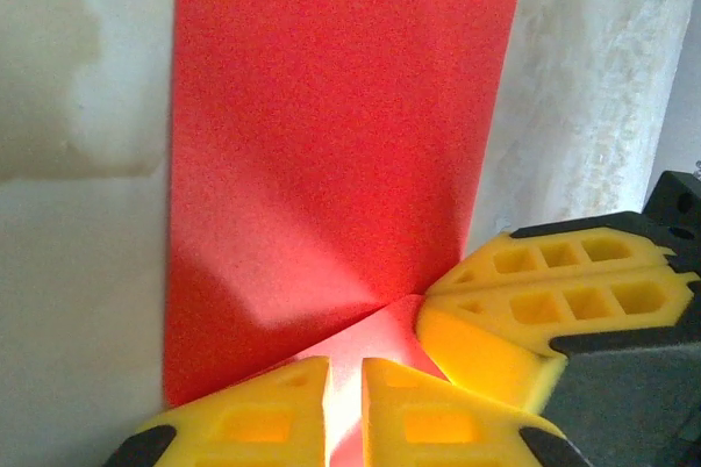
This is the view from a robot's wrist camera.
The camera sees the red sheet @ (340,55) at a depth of 8 cm.
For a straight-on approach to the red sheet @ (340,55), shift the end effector 0 cm left and 6 cm up.
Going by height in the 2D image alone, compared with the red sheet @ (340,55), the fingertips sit lower.
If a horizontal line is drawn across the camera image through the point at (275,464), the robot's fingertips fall above it.
